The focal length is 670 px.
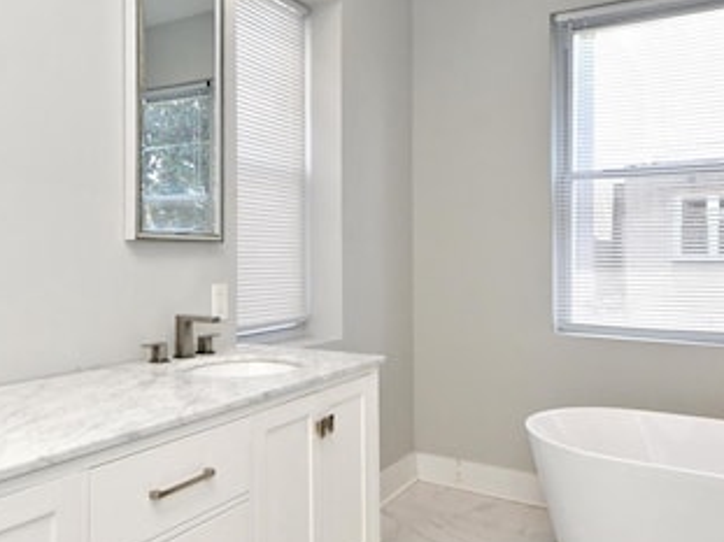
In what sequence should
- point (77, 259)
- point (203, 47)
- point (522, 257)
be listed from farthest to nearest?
point (522, 257), point (203, 47), point (77, 259)

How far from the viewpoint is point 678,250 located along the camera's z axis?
3019 mm

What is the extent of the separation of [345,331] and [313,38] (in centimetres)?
133

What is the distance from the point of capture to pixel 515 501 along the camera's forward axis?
332 cm

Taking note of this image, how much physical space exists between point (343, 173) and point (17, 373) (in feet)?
5.84

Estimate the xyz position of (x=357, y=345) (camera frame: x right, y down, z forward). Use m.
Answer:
(-0.03, 0.34, 3.11)

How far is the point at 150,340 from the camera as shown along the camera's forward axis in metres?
1.90

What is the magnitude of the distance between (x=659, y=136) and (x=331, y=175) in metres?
1.47

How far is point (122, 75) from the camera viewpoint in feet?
5.91

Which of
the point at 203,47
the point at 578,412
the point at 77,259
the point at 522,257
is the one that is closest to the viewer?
the point at 77,259

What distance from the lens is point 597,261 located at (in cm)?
318

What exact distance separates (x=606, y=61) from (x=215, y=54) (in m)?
1.91

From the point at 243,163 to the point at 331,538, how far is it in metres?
1.51

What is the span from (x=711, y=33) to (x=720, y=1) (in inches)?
5.3

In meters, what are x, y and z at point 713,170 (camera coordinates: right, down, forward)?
(1.48, -0.43, 2.93)

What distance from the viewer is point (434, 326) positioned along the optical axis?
11.6ft

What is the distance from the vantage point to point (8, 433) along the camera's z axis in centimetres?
110

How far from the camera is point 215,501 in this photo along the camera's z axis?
136cm

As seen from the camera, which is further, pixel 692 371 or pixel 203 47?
pixel 692 371

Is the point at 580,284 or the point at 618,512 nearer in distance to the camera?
the point at 618,512

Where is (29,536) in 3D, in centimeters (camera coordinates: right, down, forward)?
(-50, 39, 99)

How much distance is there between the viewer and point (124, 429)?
1143 mm

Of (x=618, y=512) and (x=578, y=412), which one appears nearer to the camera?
(x=618, y=512)
